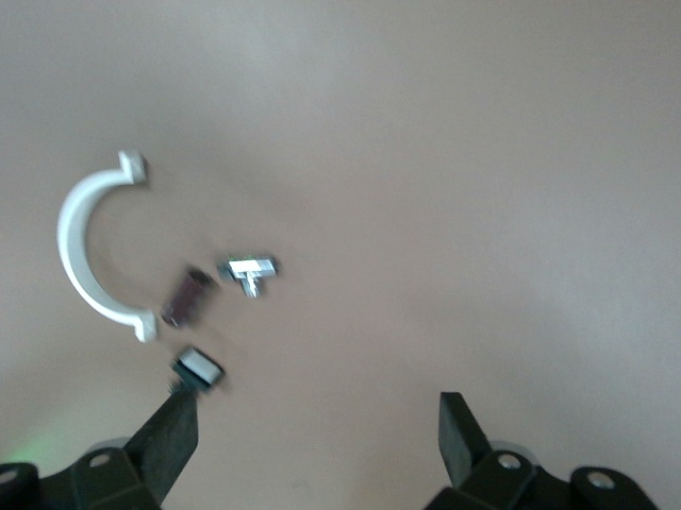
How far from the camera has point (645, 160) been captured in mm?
375

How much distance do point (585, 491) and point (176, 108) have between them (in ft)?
1.47

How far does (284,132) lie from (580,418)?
1.387ft

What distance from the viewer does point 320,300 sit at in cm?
43.6

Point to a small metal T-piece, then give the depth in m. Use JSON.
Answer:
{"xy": [250, 271], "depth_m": 0.419}

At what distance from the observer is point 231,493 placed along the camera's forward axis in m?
0.49

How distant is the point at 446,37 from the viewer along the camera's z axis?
1.236 ft

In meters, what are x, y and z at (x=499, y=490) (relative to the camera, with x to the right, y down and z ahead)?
(0.036, 0.053, 0.094)

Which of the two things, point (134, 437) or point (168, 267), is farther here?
point (168, 267)

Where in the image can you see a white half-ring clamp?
[77,250]

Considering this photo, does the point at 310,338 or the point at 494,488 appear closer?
the point at 494,488

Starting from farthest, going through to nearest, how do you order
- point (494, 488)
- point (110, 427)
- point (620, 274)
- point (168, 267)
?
1. point (110, 427)
2. point (168, 267)
3. point (620, 274)
4. point (494, 488)

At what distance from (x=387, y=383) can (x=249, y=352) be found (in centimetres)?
15.6

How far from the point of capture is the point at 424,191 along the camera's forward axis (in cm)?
40.4

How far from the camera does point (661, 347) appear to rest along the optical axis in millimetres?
403

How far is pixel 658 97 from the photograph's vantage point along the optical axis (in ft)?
1.20

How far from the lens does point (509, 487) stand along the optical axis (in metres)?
0.10

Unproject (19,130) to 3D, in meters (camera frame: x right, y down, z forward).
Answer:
(-0.352, -0.141, 0.444)

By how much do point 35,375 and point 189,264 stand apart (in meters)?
0.25
